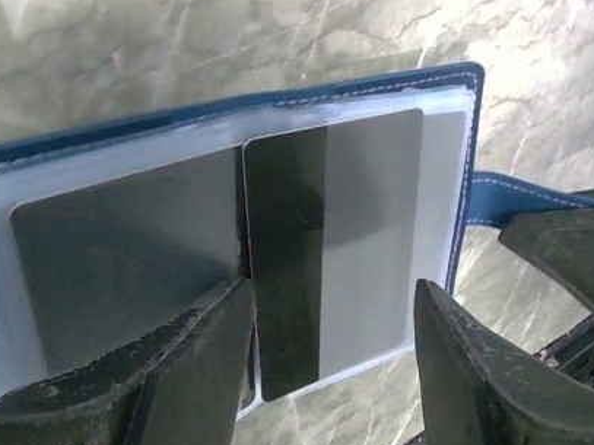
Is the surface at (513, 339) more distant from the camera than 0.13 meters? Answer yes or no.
Yes
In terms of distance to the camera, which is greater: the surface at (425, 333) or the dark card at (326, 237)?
dark card at (326, 237)
